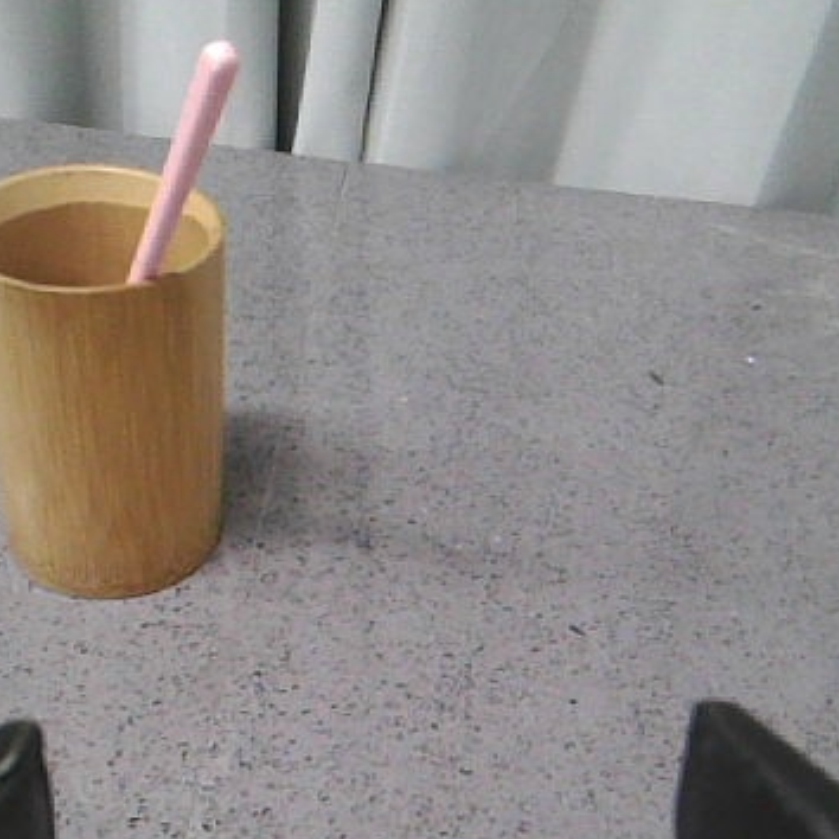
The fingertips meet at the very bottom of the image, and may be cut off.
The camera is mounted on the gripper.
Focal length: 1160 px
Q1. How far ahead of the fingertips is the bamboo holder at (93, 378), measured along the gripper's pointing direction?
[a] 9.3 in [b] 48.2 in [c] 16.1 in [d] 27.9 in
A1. a

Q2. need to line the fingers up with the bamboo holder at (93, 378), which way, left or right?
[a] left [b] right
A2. a

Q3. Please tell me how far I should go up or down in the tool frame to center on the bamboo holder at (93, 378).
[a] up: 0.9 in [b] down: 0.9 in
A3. b

